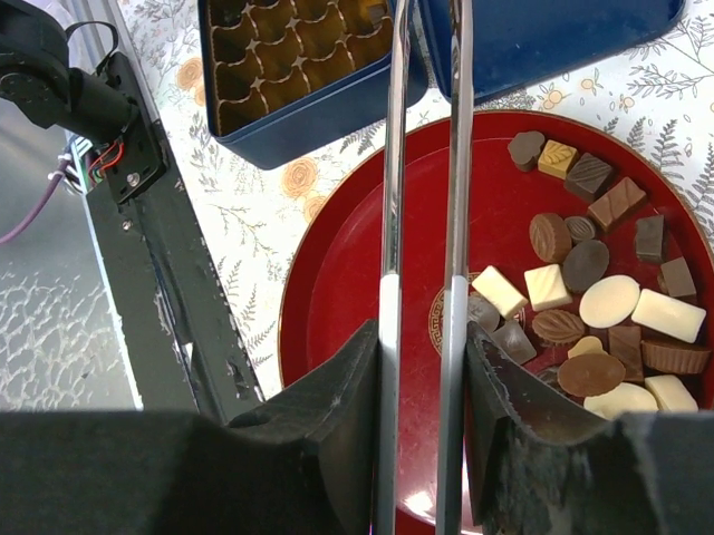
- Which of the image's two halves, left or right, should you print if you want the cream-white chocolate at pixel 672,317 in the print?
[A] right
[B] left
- A
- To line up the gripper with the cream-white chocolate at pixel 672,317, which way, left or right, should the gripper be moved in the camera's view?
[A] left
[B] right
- B
